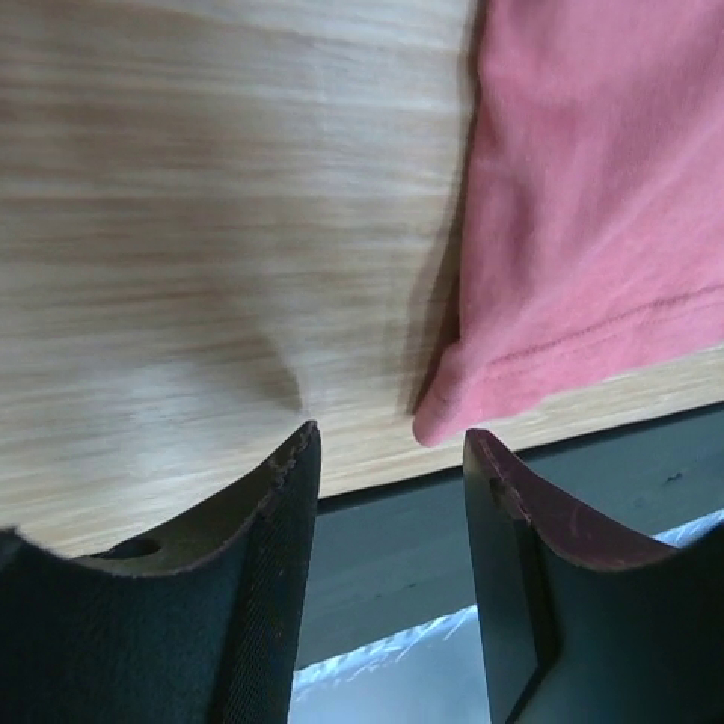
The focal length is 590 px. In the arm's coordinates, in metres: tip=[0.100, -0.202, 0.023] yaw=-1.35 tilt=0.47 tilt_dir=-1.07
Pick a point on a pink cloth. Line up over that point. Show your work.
Pink cloth: at (681, 166)
Going straight down, the gripper lands at: (370, 397)
Gap right in the image ≈ 0.088 m
Gap up in the image ≈ 0.049 m
Image right, in the arm's axes = (cos(yaw), sin(yaw)) = (cos(-1.35), sin(-1.35)) = (0.219, -0.976)
Image up, in the arm's axes = (-sin(yaw), cos(yaw)) = (0.976, 0.219)
Move = gap right × image right + gap up × image up = 0.088 × (0.219, -0.976) + 0.049 × (0.976, 0.219) = (0.067, -0.075) m
Goal = tip + move = (0.100, -0.202) + (0.067, -0.075) = (0.167, -0.277) m
Distance to move = √(0.067² + (-0.075)²) = 0.101 m
Lined up before the move (within 0.02 m)? 0.101 ≥ 0.02, so no
